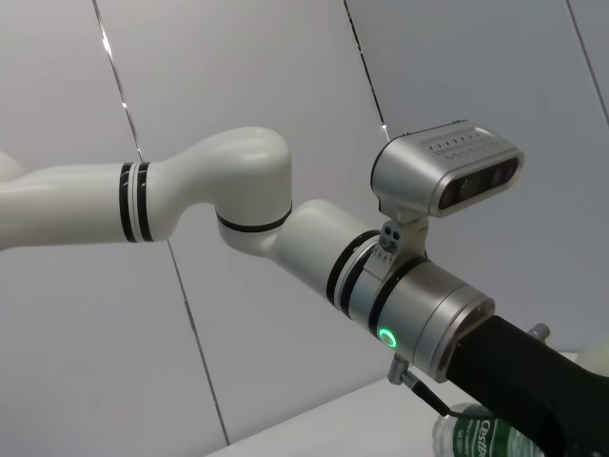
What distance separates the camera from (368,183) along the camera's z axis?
3.143ft

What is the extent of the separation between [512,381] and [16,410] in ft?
2.13

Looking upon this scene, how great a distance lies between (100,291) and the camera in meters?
0.79

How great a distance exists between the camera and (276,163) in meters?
0.42

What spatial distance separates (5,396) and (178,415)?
220 mm

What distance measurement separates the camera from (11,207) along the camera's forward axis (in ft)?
1.36

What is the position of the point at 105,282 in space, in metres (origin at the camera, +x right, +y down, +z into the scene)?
(-0.281, 0.072, 0.793)

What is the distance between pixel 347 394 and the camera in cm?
89.1

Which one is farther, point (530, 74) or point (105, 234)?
point (530, 74)

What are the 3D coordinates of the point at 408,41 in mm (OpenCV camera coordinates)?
(146, -281, 863)

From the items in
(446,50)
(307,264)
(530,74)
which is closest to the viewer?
(307,264)

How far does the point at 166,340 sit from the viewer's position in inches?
31.99

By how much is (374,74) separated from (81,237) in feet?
2.16

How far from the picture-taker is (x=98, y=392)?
0.77 metres

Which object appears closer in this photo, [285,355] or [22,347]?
[22,347]

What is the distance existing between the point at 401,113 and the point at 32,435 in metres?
0.70

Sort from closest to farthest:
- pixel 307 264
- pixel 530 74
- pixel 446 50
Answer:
pixel 307 264 → pixel 530 74 → pixel 446 50

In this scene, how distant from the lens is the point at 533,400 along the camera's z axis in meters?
0.32

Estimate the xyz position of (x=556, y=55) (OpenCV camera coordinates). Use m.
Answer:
(0.271, -0.193, 0.644)

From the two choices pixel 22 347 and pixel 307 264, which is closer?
pixel 307 264

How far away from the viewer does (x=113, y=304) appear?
2.606ft

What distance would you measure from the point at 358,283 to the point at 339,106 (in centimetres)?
61.4

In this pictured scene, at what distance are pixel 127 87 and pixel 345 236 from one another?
1.829ft
